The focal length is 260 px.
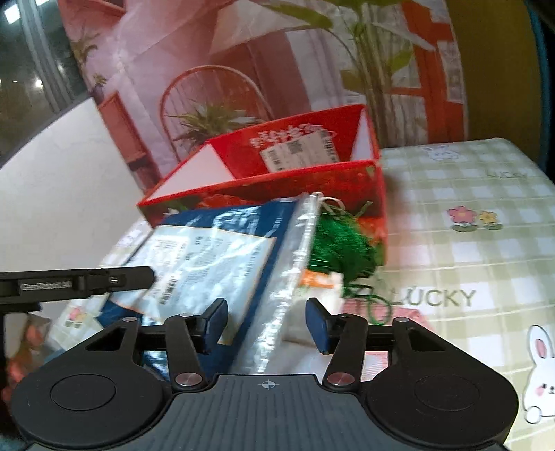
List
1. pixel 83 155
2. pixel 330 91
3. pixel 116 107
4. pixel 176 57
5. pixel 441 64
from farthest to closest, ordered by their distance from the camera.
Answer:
pixel 83 155
pixel 116 107
pixel 176 57
pixel 330 91
pixel 441 64

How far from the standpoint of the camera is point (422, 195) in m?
0.342

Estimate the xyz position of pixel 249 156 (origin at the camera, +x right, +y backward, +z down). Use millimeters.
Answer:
(-27, -494, -168)

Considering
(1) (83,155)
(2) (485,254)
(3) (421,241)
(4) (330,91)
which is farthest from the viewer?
(1) (83,155)

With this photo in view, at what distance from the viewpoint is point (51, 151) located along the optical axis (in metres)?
0.875

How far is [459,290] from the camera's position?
207mm

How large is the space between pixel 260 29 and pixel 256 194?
0.542 meters

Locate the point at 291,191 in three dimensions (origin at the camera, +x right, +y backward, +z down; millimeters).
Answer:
(27, -247, -48)

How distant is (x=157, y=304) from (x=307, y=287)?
11.9cm

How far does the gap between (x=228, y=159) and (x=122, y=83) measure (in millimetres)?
686

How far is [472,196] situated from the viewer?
0.294 metres

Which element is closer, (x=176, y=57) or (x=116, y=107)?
(x=176, y=57)

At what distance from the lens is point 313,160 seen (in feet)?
1.496

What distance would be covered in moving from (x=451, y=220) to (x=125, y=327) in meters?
0.368

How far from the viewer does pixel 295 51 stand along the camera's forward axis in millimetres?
510

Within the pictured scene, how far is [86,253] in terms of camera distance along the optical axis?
108.4 cm

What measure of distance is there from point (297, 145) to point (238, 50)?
379 mm

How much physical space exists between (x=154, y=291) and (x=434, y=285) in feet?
0.881

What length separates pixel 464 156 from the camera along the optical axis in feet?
1.250

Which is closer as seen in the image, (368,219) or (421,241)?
(368,219)

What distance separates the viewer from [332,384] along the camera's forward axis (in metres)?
0.054

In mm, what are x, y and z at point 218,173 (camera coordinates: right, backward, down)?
(-92, -508, -136)

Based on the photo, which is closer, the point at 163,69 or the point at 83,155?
the point at 163,69
